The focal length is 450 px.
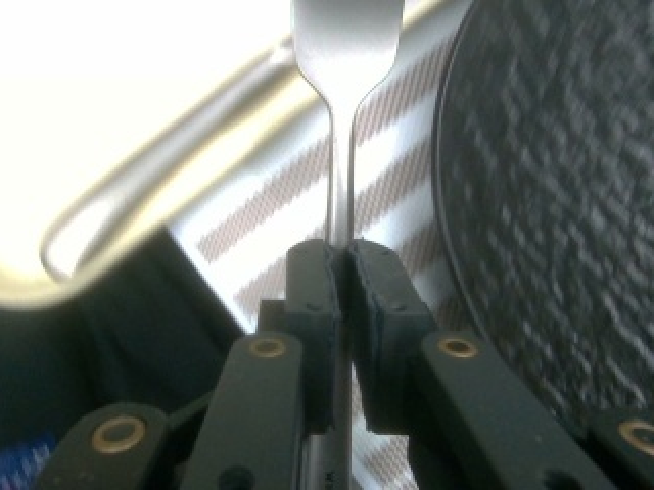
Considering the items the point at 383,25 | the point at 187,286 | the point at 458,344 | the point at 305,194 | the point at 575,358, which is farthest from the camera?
the point at 187,286

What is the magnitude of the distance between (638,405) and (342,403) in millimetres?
92

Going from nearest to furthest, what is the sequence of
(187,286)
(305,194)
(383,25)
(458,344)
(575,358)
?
(458,344) → (383,25) → (575,358) → (305,194) → (187,286)

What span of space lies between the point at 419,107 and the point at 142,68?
0.100 m

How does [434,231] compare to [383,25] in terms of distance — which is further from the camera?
[434,231]

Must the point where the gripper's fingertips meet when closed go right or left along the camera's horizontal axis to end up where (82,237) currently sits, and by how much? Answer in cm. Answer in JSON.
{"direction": "left", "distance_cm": 8.0}

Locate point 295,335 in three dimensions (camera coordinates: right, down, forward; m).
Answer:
(-0.005, 0.015, 0.075)

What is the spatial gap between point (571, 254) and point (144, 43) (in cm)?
15.9

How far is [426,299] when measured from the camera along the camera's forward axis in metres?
0.146

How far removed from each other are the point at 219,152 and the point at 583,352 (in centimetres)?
12.5

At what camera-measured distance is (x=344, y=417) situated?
0.291 feet

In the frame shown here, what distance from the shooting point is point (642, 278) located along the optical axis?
13.7 cm

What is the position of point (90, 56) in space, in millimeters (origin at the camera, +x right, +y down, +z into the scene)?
(-87, -69, 156)

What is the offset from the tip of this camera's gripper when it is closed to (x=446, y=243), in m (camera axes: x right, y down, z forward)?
(0.031, -0.007, 0.012)

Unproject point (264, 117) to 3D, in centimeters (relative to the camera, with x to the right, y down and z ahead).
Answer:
(-2.1, -4.3, 14.8)

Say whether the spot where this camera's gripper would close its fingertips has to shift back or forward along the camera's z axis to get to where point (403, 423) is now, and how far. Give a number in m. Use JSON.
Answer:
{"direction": "back", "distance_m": 0.036}

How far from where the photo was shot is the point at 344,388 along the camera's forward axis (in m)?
0.090

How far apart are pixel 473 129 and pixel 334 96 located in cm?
5.5

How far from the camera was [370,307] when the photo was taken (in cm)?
7.9

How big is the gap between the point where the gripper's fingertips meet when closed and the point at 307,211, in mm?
41

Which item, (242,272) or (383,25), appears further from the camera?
(242,272)

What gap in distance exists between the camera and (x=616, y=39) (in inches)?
5.62

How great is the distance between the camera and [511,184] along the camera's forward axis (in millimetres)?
134

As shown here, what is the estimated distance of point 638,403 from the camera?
0.128 metres

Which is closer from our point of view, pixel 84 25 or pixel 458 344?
pixel 458 344

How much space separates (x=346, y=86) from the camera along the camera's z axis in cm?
9.5

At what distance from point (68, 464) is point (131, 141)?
12.6 centimetres
